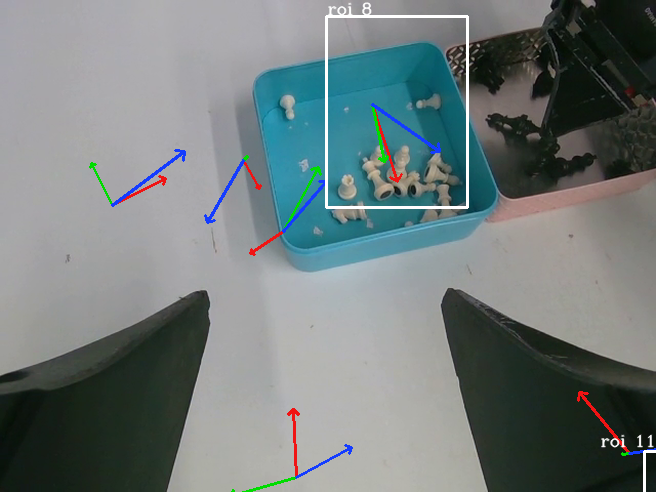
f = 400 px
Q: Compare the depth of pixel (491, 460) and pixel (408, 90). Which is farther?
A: pixel (408, 90)
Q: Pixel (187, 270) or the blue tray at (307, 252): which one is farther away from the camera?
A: pixel (187, 270)
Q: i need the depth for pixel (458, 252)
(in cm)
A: 37.1
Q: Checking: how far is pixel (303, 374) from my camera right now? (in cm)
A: 34.0
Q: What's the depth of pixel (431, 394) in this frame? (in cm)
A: 33.2
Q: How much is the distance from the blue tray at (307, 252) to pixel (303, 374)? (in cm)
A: 10.6
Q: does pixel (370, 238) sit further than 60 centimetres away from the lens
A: No.
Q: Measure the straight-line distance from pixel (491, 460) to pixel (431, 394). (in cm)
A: 23.8
